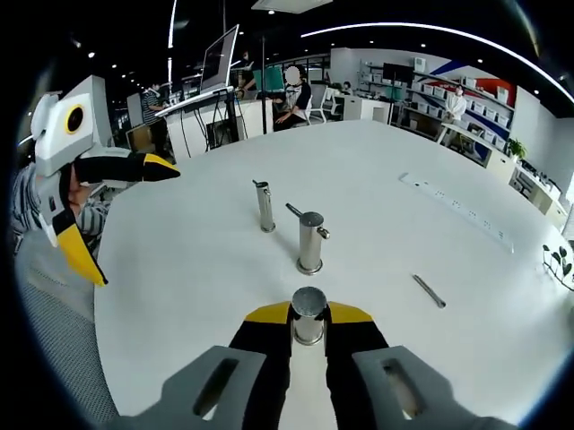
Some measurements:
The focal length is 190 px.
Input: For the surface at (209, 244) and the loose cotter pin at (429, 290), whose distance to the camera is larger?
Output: the surface at (209, 244)
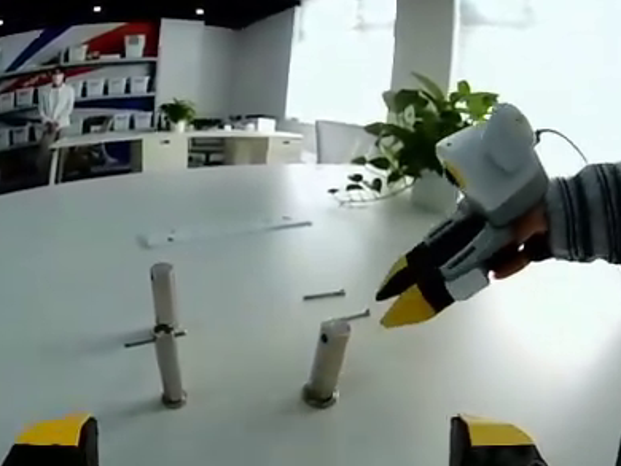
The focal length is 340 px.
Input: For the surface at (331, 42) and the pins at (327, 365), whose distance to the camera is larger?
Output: the surface at (331, 42)
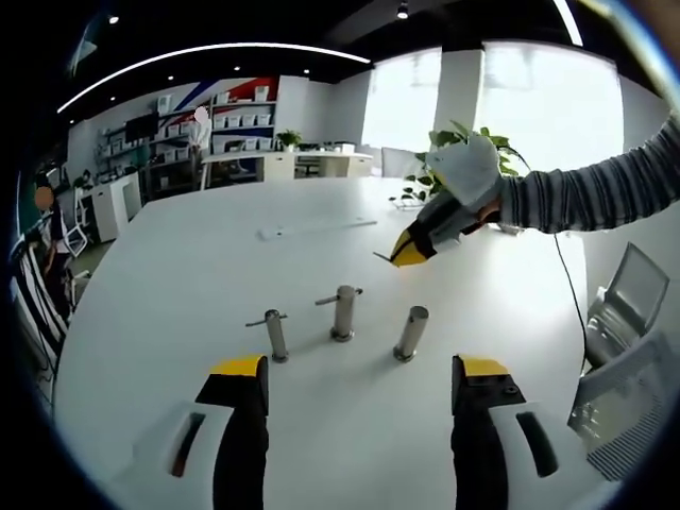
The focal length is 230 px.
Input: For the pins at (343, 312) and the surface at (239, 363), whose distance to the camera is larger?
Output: the pins at (343, 312)
